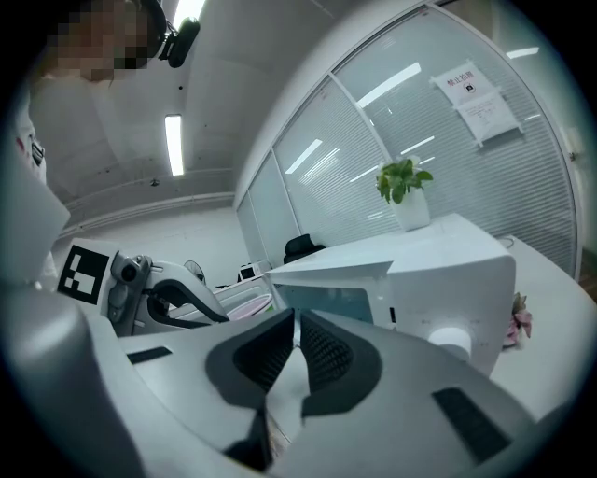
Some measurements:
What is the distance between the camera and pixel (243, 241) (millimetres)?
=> approx. 3237 mm
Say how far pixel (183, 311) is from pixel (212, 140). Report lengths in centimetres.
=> approx. 317.6 cm
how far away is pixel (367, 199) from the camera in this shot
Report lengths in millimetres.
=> approx. 914 mm
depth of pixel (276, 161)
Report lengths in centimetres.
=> approx. 158.1 cm
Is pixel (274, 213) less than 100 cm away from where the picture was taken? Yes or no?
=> no
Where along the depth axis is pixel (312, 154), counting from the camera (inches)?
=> approx. 45.9 in
